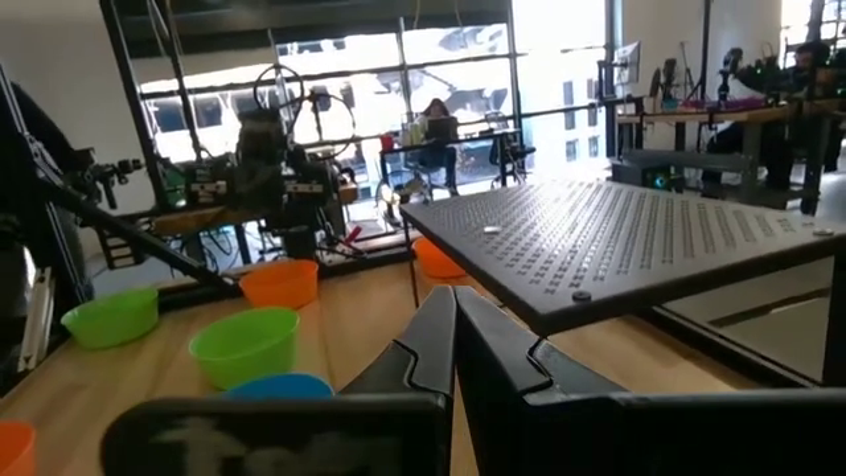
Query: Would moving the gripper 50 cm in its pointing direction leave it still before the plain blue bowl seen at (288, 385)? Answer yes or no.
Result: no
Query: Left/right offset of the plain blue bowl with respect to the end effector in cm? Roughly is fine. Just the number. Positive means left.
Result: 13
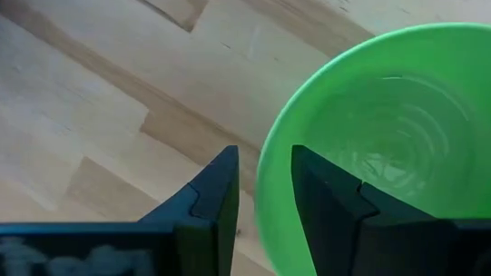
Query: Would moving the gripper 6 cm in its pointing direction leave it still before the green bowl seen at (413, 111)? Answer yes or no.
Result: no
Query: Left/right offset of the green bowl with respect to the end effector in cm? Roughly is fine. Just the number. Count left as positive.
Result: -7
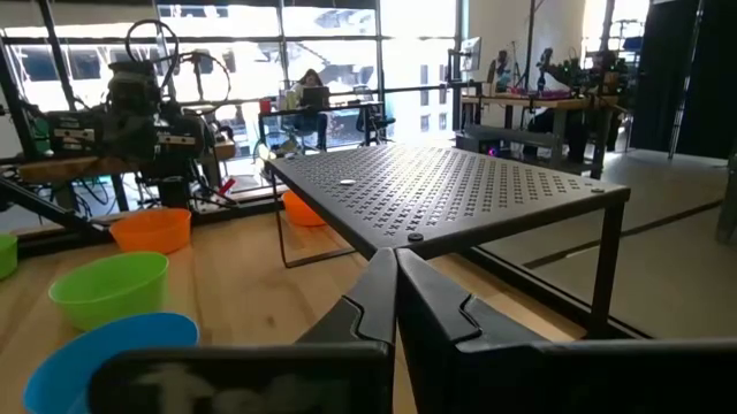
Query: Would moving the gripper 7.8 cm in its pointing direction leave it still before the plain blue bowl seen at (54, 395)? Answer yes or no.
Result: yes
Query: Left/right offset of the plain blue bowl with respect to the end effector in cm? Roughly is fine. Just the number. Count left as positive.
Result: 26
